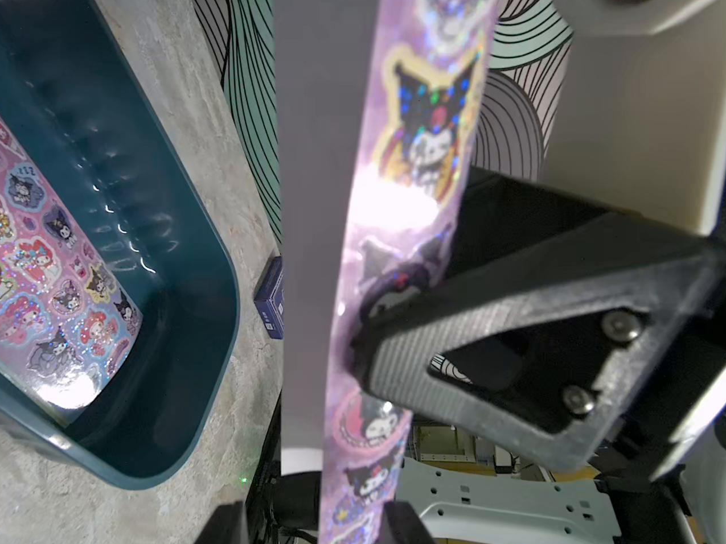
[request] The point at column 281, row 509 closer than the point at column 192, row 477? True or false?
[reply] False.
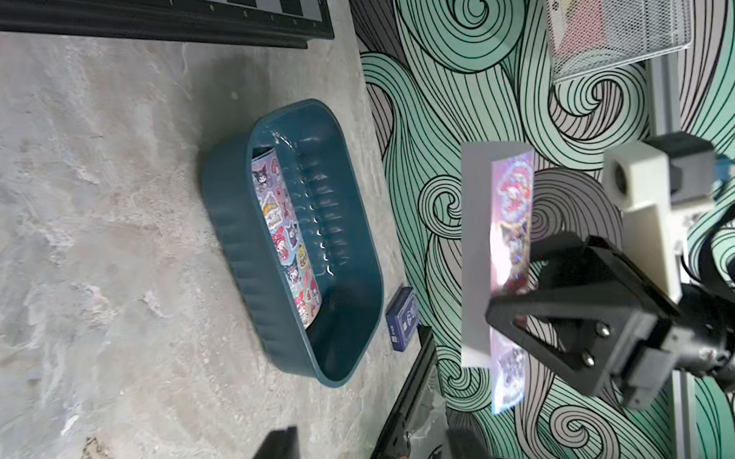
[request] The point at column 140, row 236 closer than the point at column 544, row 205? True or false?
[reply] True.
